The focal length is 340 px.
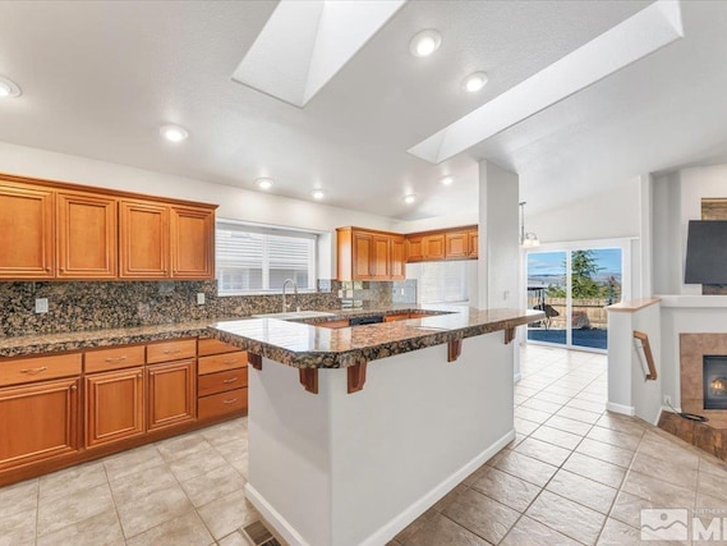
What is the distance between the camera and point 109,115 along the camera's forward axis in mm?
2409

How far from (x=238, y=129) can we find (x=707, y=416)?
640 cm

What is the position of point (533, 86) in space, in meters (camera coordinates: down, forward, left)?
(-1.58, 2.83, -1.44)

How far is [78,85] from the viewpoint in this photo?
2.09 meters

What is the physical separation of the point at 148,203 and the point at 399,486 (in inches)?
119

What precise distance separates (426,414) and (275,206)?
3.22 metres

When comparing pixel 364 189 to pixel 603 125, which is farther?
pixel 364 189

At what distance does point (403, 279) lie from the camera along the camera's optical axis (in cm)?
553

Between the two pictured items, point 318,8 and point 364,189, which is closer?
point 318,8

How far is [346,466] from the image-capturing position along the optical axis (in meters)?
1.57

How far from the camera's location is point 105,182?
302 centimetres

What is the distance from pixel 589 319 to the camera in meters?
6.38

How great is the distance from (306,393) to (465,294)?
13.3 feet

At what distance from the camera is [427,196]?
4.84 m

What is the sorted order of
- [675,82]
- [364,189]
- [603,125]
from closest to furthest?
[675,82]
[603,125]
[364,189]

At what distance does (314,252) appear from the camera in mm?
4939

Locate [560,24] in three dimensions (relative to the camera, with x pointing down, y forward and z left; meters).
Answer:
(-1.47, 1.99, -1.17)

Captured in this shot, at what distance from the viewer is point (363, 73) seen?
7.19 feet

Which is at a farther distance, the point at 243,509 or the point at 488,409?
the point at 488,409

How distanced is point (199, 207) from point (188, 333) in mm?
1232

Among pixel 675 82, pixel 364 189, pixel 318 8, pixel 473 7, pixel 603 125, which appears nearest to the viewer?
pixel 473 7

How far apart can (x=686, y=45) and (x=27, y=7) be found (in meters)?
3.88

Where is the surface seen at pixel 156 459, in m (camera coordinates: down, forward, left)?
(1.42, 2.56, 1.58)
